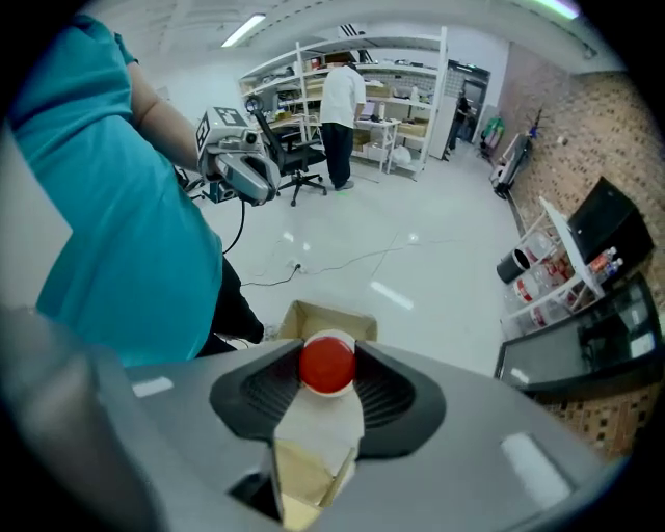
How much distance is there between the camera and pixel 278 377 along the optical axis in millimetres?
74

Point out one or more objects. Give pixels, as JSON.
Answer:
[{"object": "box", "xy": [312, 316]}, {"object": "bottle", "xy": [322, 420]}]

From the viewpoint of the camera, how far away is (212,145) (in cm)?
17.0

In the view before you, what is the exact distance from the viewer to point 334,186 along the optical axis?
1815mm

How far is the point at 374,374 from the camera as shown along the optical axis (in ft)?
0.259

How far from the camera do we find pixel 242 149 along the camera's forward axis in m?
0.200
